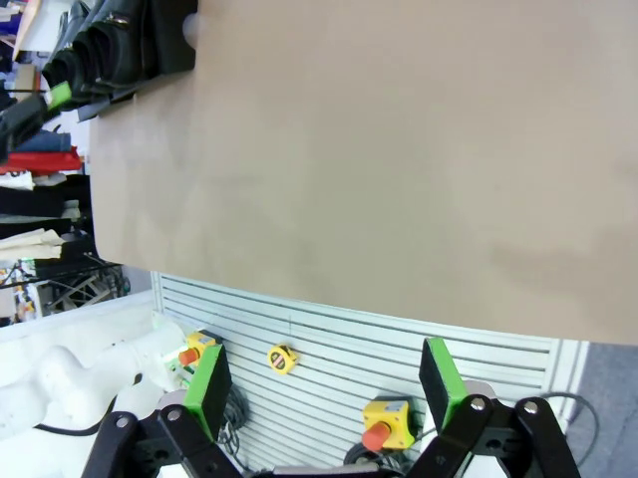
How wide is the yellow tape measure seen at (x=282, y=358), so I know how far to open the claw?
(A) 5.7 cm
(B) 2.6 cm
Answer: (A)
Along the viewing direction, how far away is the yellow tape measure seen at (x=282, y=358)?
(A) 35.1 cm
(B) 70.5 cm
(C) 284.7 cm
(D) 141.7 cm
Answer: (B)
